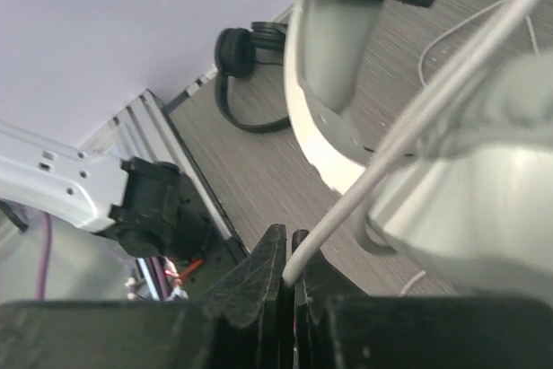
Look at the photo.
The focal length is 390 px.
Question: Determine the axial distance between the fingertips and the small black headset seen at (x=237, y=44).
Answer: approximately 40.9 cm

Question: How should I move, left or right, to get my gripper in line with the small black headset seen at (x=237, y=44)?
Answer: left

